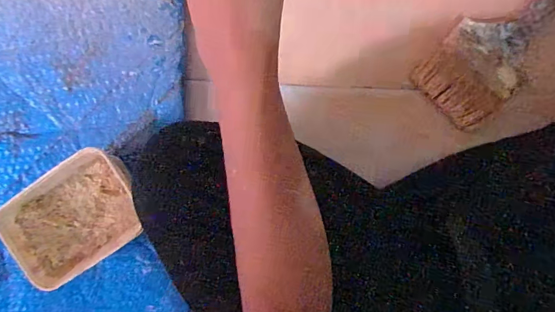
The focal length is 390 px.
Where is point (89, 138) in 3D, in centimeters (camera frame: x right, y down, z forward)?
(-24.6, -2.2, 49.2)

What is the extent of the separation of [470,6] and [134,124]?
418 millimetres

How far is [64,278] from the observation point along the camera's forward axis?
1.506ft

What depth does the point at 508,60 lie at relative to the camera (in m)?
0.46

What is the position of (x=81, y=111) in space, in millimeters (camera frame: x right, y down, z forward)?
(-254, -58, 484)

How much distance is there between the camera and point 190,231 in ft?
1.64

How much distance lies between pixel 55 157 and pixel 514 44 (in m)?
0.58

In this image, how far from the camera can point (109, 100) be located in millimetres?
480

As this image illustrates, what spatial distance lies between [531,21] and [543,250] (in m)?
0.24

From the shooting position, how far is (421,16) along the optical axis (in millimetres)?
468

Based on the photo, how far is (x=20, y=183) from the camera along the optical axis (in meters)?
0.50

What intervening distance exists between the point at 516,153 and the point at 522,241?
0.315ft

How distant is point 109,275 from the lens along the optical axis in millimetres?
509

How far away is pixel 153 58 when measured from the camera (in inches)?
18.50

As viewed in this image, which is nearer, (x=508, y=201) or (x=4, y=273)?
(x=508, y=201)

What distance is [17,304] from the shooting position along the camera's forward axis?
52.1 centimetres

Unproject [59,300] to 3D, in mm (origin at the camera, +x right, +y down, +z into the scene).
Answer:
(-306, 204, 522)

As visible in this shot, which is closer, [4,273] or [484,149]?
[484,149]

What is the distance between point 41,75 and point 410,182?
18.75 inches

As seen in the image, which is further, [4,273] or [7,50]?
[4,273]

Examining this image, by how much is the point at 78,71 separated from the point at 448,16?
0.45 m
